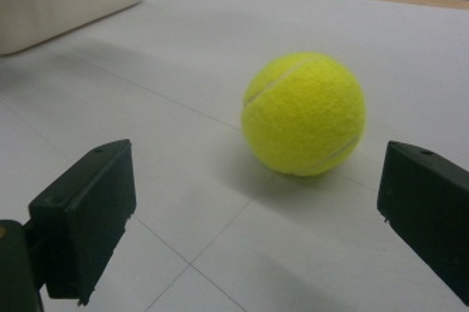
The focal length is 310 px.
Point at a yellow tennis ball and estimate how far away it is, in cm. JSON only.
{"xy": [303, 108], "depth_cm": 14.2}
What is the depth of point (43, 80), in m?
0.32
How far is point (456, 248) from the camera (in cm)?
7.3
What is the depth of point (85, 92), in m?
0.29
